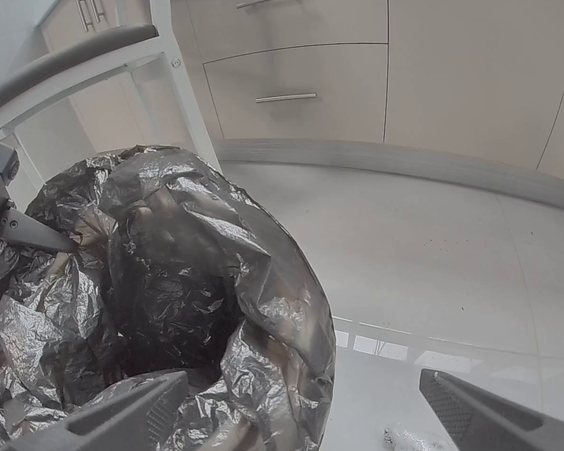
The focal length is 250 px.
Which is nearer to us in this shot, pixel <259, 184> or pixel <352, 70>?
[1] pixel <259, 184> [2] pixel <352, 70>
[2] pixel <352, 70>
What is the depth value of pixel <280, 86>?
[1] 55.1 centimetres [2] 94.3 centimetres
[1] 55.1 centimetres
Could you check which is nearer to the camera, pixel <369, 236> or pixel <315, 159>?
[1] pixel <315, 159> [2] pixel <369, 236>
[2] pixel <369, 236>
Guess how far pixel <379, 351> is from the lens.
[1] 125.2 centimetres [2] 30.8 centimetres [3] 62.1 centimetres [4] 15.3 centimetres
[2] 30.8 centimetres
